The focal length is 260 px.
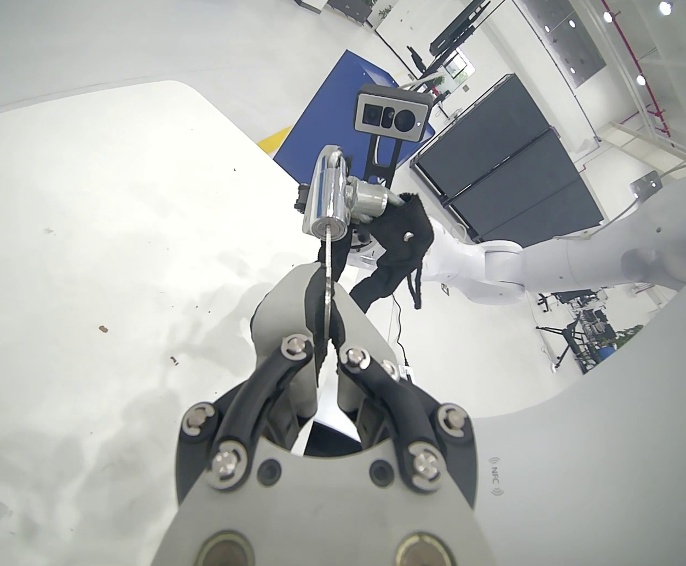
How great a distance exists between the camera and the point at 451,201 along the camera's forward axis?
3880 millimetres

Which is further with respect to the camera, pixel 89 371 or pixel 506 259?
pixel 506 259

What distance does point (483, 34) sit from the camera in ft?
14.417

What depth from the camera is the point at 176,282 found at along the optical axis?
34.1 cm

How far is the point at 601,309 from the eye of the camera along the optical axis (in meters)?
4.972

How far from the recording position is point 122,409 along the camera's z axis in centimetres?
24.0

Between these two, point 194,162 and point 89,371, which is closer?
point 89,371

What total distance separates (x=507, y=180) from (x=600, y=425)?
407.4 cm

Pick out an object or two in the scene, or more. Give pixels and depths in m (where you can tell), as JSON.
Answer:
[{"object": "shiny chrome lock", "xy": [327, 195], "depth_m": 0.144}, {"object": "flat metal key", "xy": [329, 267]}]

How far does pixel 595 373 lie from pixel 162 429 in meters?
0.459

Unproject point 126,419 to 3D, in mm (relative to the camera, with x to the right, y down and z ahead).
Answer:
(-217, 137, 238)

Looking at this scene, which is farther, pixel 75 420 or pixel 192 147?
pixel 192 147

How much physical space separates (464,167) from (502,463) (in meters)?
4.000

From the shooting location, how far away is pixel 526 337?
12.991ft

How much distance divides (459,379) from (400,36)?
20.494 ft

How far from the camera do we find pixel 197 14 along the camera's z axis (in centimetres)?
205.3

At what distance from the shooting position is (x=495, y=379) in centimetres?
269.7

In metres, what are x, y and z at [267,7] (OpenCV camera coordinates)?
(-1.016, -3.763, 3.323)
